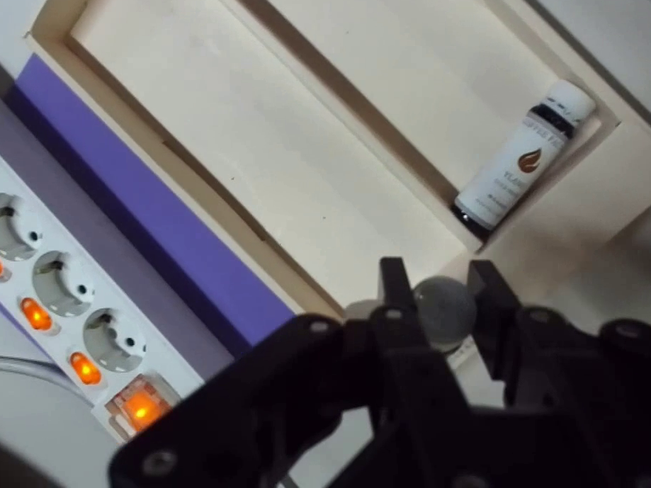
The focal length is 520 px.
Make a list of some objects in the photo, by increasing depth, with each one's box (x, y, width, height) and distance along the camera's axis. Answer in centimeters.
small white labeled bottle: [451, 81, 145, 159]; 23.8 cm
purple box: [6, 56, 287, 300]; 31.6 cm

